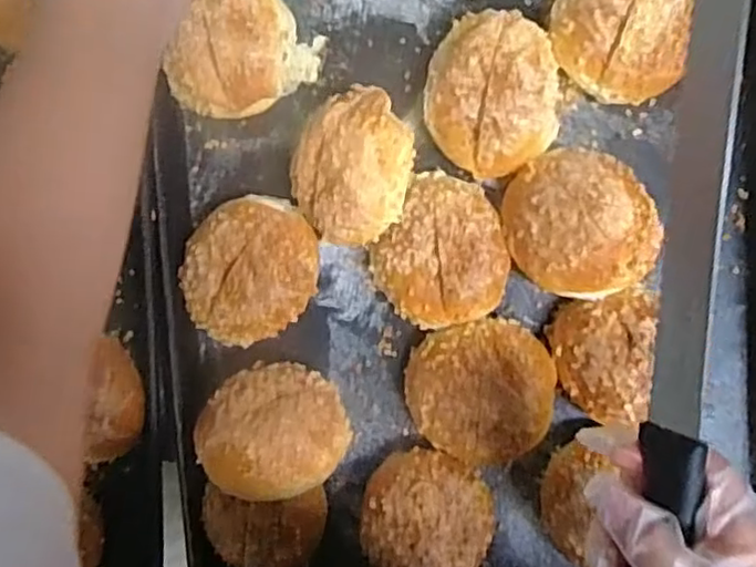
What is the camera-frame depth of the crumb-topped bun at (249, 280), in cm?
49.5
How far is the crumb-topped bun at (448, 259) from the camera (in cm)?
47.6
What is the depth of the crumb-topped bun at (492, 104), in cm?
46.5
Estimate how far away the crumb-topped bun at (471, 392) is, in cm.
47.6
